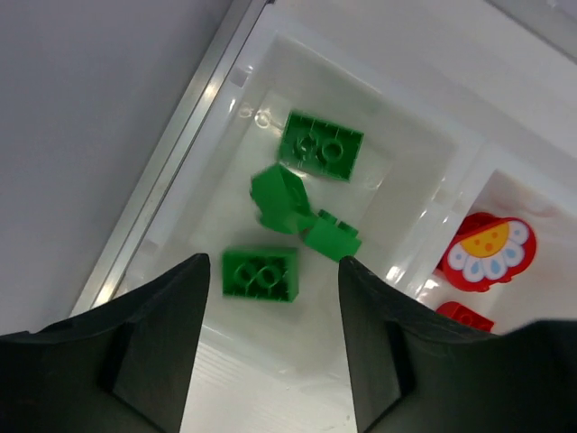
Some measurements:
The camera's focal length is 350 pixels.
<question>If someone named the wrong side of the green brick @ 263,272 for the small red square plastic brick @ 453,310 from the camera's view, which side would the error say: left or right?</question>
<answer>left</answer>
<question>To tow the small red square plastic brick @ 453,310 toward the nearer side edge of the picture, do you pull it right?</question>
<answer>yes</answer>
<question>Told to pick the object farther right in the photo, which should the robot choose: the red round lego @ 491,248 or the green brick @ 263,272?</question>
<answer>the red round lego</answer>
